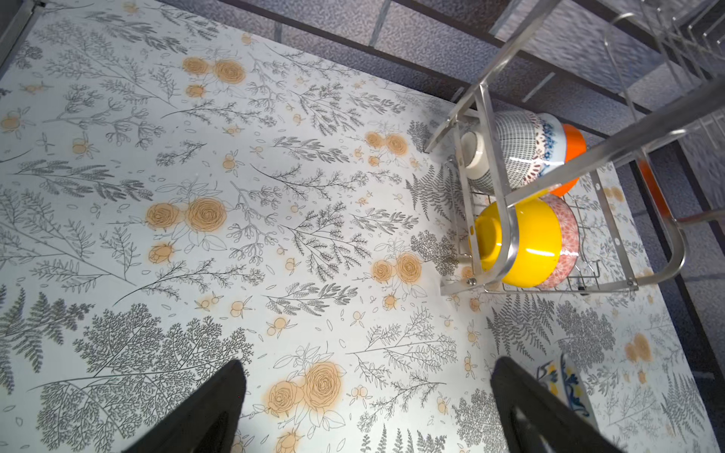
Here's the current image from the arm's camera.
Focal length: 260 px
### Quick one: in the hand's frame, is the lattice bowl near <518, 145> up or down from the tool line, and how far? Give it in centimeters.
2.7 centimeters up

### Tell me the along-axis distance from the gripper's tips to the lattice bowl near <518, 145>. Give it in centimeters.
about 26.4 centimeters

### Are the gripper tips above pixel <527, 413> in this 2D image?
yes

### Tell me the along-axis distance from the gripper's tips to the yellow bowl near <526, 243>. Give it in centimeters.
about 18.1 centimeters

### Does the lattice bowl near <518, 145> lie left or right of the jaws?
right

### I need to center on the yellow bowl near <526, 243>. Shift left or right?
right

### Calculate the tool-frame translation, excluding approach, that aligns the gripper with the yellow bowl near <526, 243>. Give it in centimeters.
17.7 centimeters right and 5.7 centimeters down

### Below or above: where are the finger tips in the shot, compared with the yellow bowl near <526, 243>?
below

